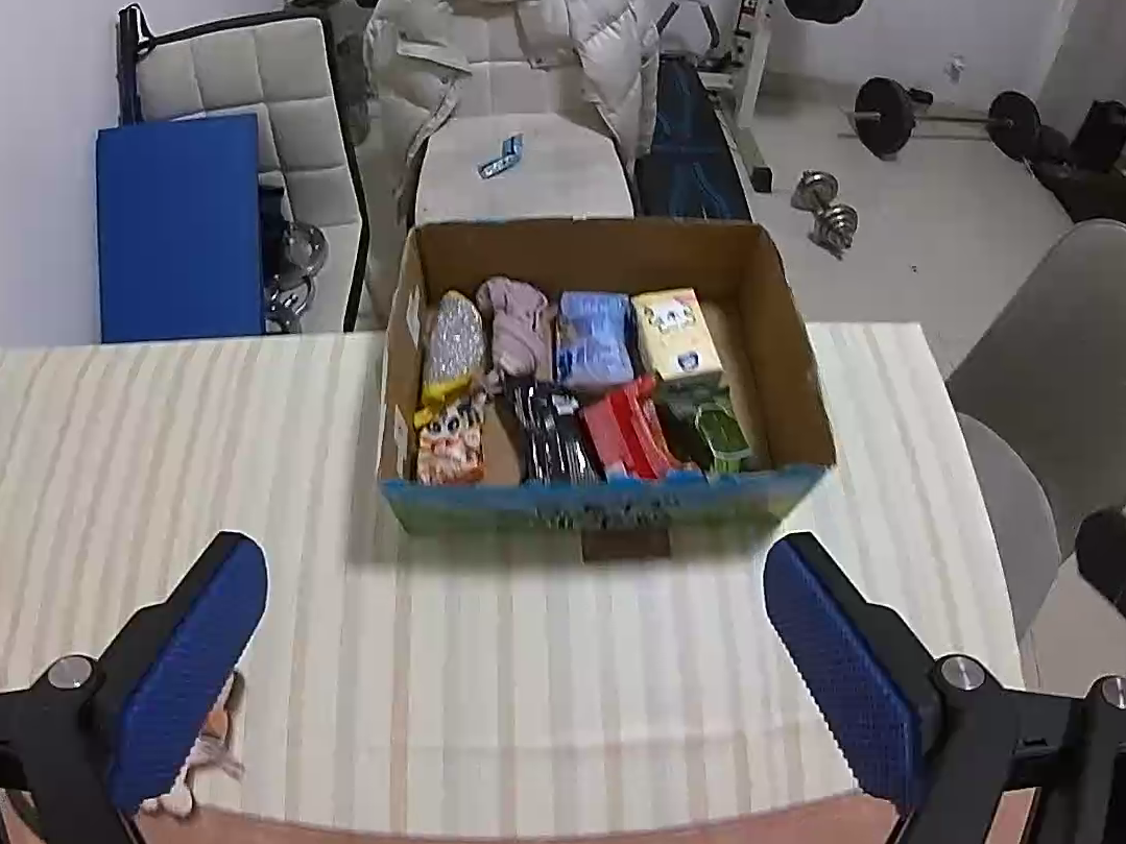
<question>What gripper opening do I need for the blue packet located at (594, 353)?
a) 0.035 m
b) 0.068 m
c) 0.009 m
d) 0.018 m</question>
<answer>b</answer>
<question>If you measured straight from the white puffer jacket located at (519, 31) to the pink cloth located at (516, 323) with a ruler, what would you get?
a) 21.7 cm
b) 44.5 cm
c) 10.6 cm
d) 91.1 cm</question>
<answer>d</answer>
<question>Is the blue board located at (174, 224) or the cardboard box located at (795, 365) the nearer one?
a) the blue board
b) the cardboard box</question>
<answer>b</answer>
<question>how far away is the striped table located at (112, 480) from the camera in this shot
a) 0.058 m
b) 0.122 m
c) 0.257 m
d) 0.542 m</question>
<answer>d</answer>
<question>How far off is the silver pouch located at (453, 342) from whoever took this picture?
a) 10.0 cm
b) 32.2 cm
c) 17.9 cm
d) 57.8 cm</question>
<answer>d</answer>
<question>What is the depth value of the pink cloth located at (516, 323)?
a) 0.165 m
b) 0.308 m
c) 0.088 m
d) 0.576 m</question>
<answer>d</answer>
